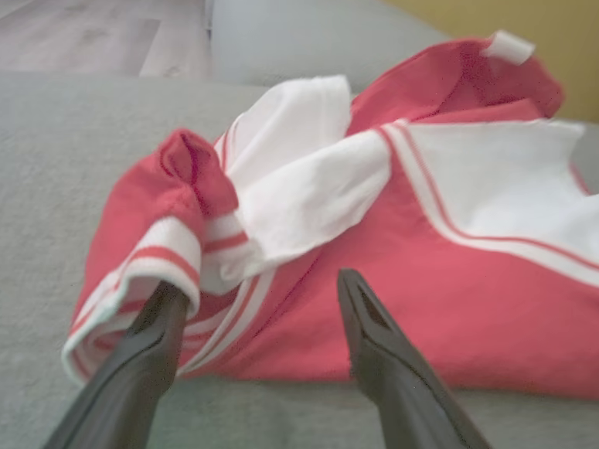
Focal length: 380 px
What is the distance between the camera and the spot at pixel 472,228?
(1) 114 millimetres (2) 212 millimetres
(2)
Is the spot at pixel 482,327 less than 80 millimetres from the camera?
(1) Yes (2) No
(2)
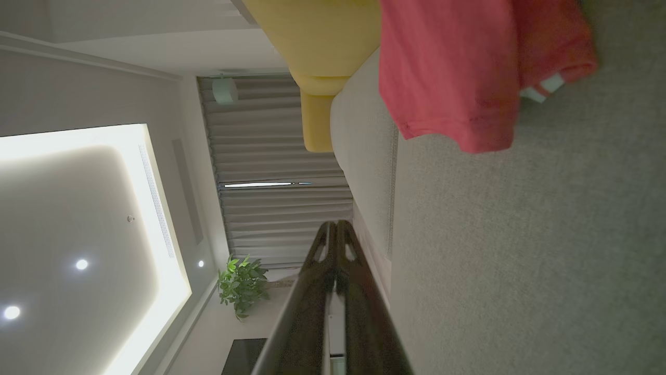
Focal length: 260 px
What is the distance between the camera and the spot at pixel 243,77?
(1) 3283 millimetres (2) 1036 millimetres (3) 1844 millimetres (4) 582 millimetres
(1)
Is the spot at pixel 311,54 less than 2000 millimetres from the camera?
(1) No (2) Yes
(2)
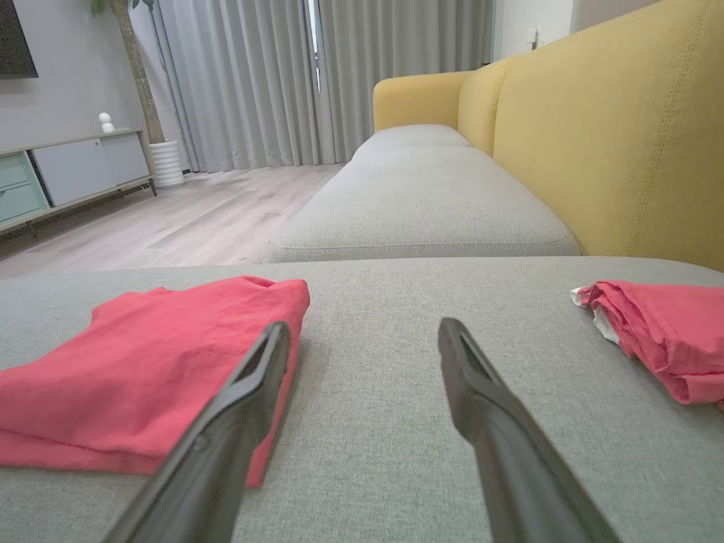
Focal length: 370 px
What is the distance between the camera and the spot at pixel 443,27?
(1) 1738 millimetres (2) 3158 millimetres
(2)
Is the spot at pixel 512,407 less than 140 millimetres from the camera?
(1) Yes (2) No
(1)
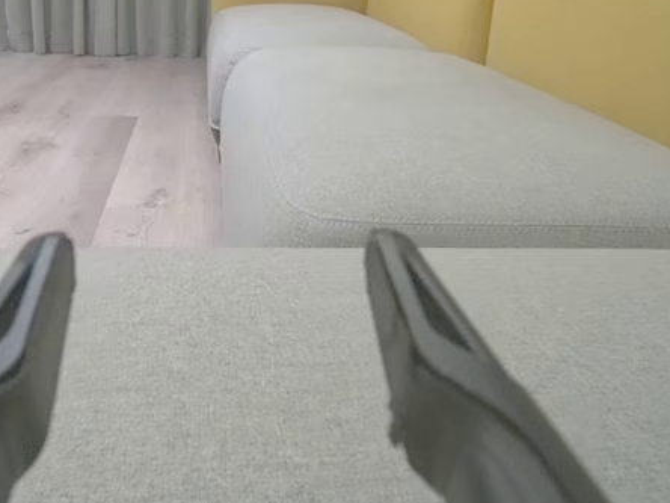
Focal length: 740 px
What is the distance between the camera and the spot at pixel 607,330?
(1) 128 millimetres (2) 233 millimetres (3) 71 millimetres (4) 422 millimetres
(4)
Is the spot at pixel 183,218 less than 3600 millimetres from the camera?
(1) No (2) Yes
(2)
